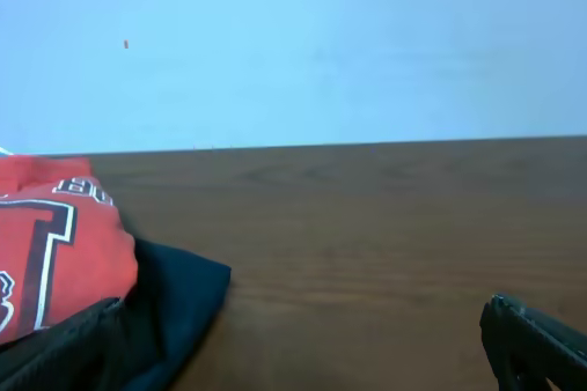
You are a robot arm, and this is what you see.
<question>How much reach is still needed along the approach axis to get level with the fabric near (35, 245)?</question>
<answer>0.083 m or so.</answer>
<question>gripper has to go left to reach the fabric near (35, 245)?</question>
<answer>Yes</answer>
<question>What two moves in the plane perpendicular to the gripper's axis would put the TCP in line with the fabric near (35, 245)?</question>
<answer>Go 0.136 m left and 0.038 m down.</answer>
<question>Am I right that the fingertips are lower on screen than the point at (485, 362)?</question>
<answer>No.</answer>
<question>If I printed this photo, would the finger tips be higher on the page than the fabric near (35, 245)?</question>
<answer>No.</answer>
